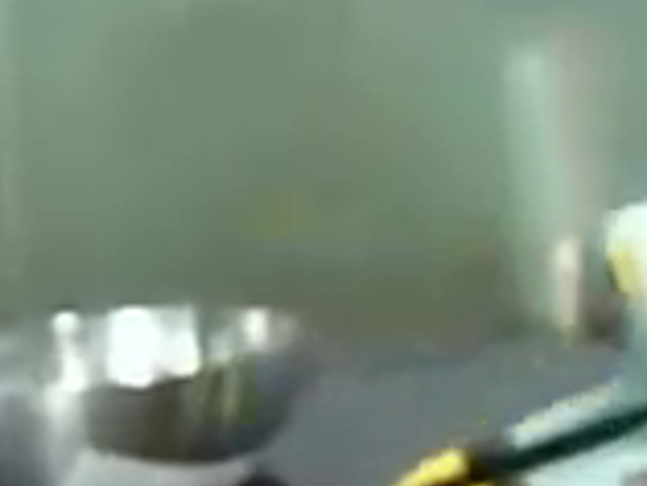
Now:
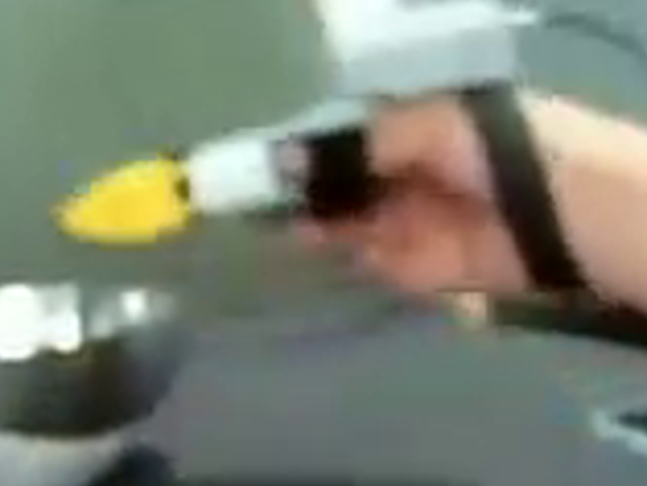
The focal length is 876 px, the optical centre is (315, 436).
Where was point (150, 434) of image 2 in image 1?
[274, 459]
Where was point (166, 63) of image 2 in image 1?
[263, 81]
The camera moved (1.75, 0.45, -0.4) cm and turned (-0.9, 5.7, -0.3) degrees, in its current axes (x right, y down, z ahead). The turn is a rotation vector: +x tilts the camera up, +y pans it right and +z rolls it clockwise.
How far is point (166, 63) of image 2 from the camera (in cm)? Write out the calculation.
Same point in image 1: (263, 81)
Lens distortion: too large to triangulate
Depth by eye ≈ 79.1 cm
